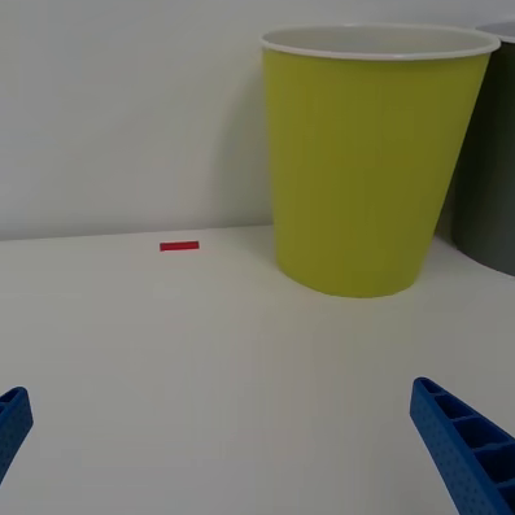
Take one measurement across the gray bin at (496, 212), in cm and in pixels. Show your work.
Physical size ≈ 26.0 cm
Edges: (495, 23), (495, 267)
Size in pixels = 267 - 23 = 244 px
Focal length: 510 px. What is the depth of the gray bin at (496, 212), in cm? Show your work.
Depth = focal length × physical size / size in pixels = 510 × 26.0 / 244 = 54.3 cm
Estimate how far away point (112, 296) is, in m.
0.515
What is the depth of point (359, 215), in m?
0.453
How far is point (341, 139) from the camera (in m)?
0.415
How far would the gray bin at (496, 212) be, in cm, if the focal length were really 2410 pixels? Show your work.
Depth = focal length × physical size / size in pixels = 2410 × 26.0 / 244 = 256.8 cm
